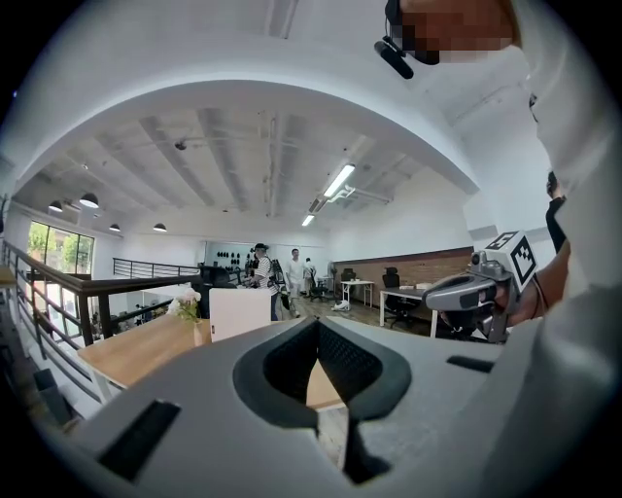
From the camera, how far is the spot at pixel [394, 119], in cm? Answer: The depth is 78.9 cm.
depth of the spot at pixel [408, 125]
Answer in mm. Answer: Depth: 836 mm.
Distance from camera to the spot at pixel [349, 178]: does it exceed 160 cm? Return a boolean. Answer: true
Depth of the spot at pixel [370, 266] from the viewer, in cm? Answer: Close to 412.3 cm.
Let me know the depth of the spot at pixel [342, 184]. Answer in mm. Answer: It's about 3196 mm away.
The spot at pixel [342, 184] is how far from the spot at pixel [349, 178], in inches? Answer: Straight line: 10.2 in.
